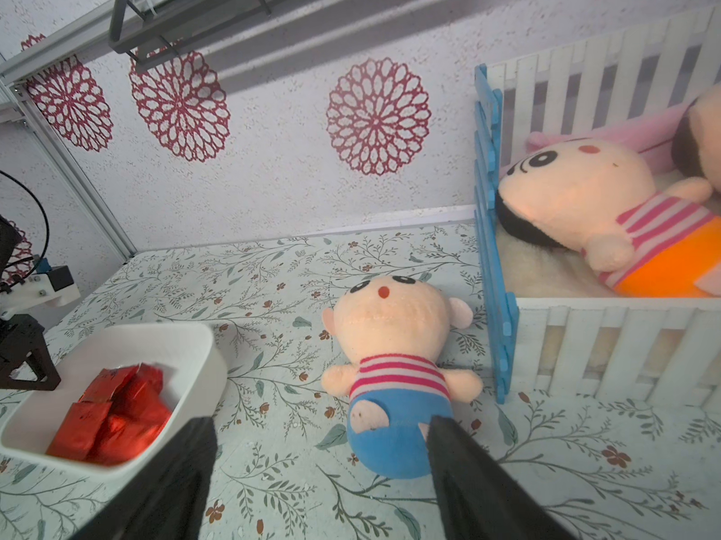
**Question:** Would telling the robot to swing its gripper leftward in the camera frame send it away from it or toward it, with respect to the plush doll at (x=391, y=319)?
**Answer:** away from it

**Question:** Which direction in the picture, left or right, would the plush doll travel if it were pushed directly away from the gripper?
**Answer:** right

